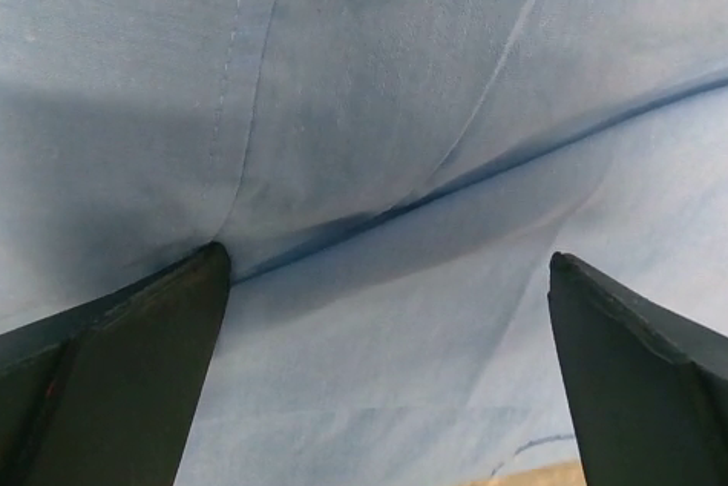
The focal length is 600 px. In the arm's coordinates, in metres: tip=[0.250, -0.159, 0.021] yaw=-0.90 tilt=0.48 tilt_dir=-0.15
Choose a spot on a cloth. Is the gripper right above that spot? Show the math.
Cloth: pixel (400, 57)
Spot straight below the gripper: (366, 229)
Offset right in the image ~ 0.009 m
Offset up in the image ~ 0.047 m
Image right, in the arm's axes = (cos(yaw), sin(yaw)) = (cos(-0.90), sin(-0.90)) = (0.622, -0.783)
Image up, in the arm's axes = (-sin(yaw), cos(yaw)) = (0.783, 0.622)
Move = offset right * image right + offset up * image up = 0.009 * (0.622, -0.783) + 0.047 * (0.783, 0.622) = (0.042, 0.022) m
Target = tip + move = (0.250, -0.159) + (0.042, 0.022) = (0.292, -0.137) m
Length of the move = sqrt(0.042**2 + 0.022**2) = 0.047 m
Lined up (within 0.02 m)? 0.047 >= 0.02, so no
